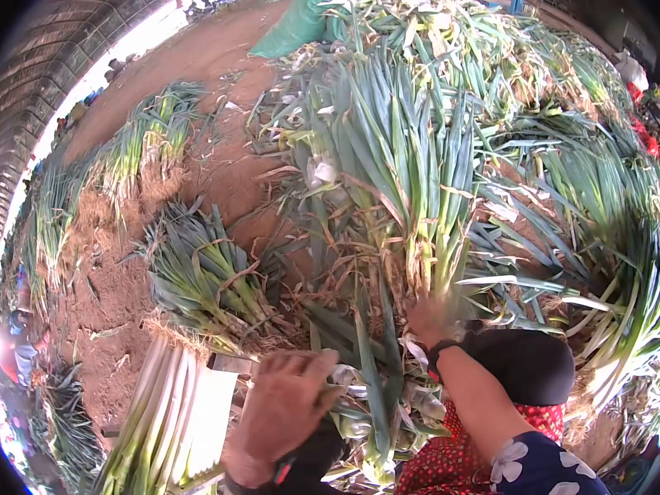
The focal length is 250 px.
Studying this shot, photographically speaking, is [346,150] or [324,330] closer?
[324,330]

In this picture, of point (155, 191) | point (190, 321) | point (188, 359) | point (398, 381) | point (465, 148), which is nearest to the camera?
point (188, 359)

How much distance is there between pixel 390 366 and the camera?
64.5 cm

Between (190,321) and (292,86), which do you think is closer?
(190,321)

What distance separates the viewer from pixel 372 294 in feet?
2.44

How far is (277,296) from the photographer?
82.8 centimetres

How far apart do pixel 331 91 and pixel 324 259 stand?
0.71 meters

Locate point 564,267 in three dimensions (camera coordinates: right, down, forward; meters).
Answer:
(0.914, 0.070, 0.664)

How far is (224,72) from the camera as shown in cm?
180.1

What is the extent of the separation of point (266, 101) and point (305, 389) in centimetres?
155.6

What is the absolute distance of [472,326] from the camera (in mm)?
649

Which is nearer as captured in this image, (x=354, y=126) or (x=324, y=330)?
(x=324, y=330)

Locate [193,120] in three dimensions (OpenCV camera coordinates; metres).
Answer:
(-0.945, -0.880, 1.399)

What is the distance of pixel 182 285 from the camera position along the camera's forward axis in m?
0.72

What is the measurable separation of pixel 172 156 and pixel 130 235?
534 millimetres

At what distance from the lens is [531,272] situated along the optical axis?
2.181ft

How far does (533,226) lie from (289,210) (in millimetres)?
961

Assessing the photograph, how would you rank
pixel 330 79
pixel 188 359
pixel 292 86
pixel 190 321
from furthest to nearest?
1. pixel 292 86
2. pixel 330 79
3. pixel 190 321
4. pixel 188 359

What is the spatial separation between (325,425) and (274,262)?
567 mm

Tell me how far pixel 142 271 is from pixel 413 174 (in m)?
1.33

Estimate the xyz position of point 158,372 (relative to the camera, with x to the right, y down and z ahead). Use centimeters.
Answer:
(-42.6, 30.2, 46.0)

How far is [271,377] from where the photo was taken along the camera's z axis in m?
0.24

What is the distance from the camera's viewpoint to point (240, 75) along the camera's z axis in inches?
64.16
